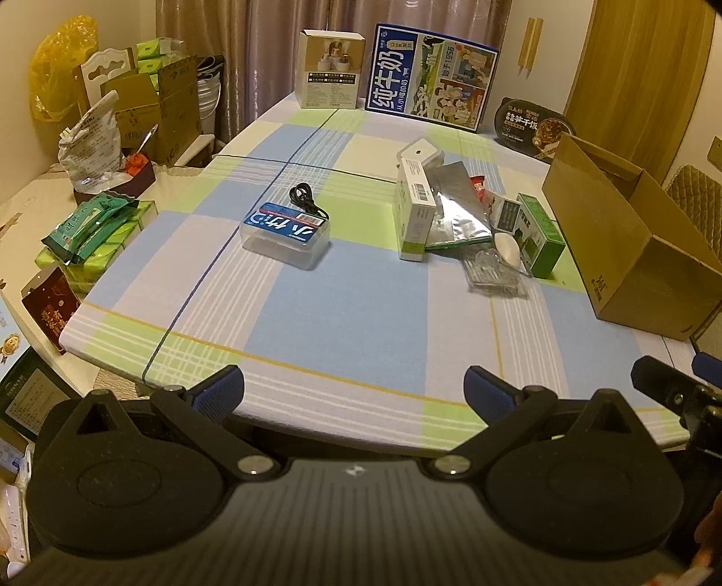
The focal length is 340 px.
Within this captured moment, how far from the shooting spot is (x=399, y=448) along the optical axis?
220 millimetres

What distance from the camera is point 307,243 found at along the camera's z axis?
12.48 inches

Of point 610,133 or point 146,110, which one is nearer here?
point 610,133

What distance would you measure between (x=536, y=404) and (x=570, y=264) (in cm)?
41.6

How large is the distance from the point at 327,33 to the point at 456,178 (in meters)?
0.502

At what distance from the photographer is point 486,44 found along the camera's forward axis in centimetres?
120.0

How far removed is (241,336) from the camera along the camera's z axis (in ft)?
0.878

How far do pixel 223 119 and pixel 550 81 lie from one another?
5.164 feet

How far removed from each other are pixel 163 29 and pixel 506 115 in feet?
6.137

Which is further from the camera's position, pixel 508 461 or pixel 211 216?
pixel 211 216

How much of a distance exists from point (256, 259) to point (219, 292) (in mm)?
57

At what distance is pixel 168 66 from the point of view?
2.915 ft

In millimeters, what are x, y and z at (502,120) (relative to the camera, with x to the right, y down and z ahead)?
(346, -390, 667)

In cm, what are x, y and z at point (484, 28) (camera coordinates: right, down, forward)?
(60.6, -120.2, 113.8)

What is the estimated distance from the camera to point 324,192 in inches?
17.69

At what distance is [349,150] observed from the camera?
0.556 meters

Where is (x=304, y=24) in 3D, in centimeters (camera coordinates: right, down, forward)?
(-24.1, -125.6, 123.8)

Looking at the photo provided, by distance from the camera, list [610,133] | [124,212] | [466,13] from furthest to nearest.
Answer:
1. [466,13]
2. [610,133]
3. [124,212]

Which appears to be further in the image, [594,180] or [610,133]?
[610,133]

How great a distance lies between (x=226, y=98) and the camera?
58.63 inches

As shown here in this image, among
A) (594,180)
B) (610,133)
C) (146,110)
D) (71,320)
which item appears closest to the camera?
(71,320)

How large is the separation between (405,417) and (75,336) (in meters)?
0.306

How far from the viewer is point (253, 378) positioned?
24.2 centimetres
